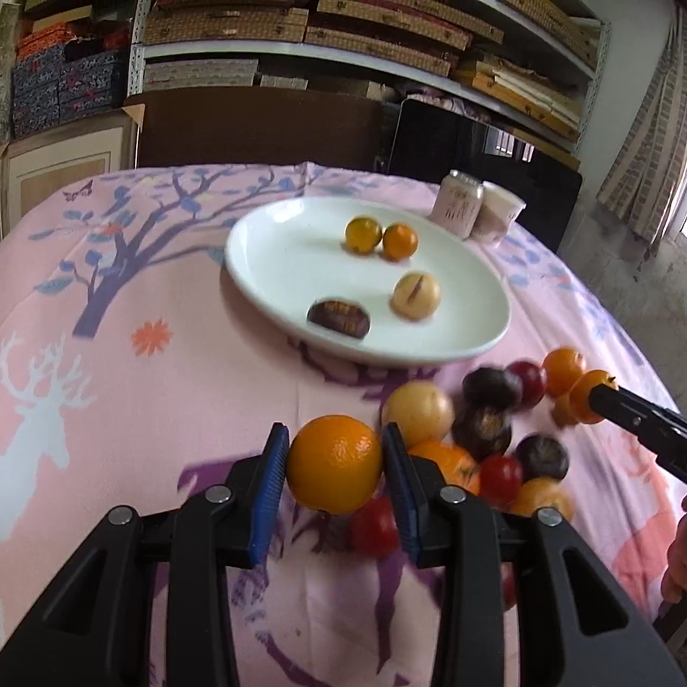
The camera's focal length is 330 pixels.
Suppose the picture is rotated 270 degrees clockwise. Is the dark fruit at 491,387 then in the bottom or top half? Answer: top
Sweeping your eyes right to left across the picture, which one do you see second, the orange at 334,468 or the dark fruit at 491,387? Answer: the orange
